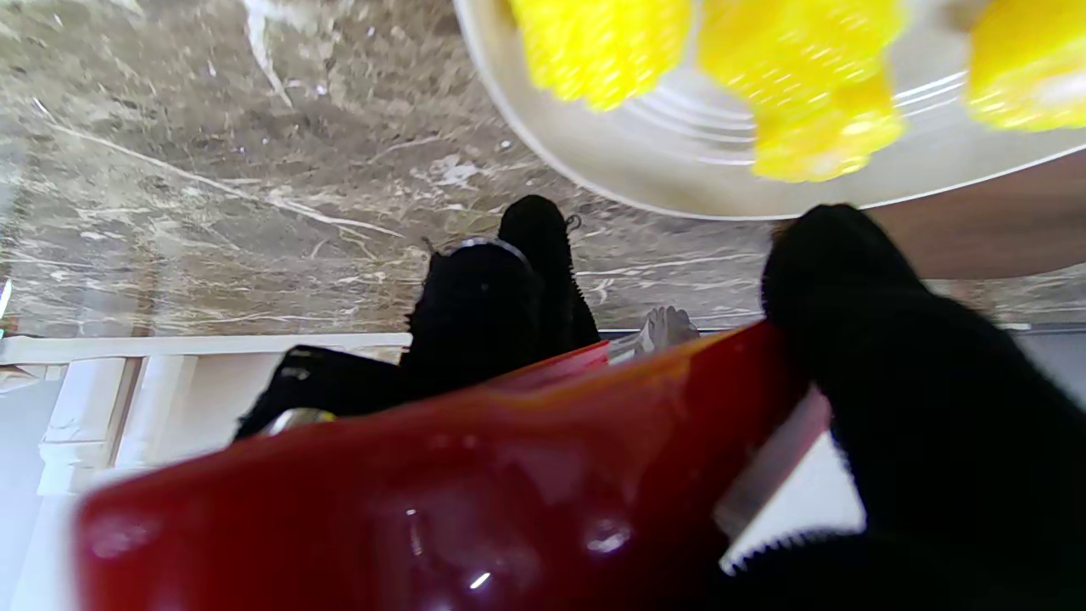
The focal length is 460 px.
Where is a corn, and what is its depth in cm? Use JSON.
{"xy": [601, 43], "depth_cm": 10.9}
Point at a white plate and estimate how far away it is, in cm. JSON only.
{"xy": [657, 154], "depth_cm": 20.0}
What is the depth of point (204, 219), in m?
0.29
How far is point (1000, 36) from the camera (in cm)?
13.8
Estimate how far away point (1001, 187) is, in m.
0.25
